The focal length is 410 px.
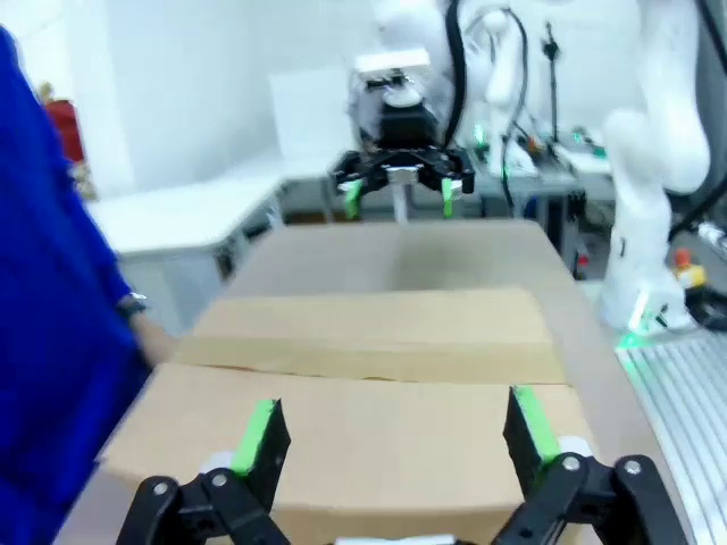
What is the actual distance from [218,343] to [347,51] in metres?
3.068

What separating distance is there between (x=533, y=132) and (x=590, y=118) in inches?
43.58

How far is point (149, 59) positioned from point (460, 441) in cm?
200.8

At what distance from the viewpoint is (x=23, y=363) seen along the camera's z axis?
31.2 centimetres

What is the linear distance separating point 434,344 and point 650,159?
515 millimetres

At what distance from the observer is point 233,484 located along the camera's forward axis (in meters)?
0.094

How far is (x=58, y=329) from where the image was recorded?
364mm

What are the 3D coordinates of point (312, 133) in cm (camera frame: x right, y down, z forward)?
(-25.9, -74.4, 201.6)

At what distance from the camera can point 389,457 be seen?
248mm

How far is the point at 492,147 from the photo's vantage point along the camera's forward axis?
165.2 centimetres

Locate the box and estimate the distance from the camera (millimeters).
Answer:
[365,396], 297 millimeters

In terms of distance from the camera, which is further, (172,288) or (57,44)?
(57,44)

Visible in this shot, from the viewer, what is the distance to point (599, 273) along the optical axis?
2122 millimetres

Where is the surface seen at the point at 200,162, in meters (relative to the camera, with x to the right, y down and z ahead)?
(-0.902, -0.640, 2.101)

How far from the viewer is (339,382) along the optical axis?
12.35 inches

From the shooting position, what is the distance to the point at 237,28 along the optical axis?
7.918 feet

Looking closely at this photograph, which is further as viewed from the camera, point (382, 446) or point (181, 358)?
point (181, 358)

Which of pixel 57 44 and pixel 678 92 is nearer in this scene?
pixel 678 92
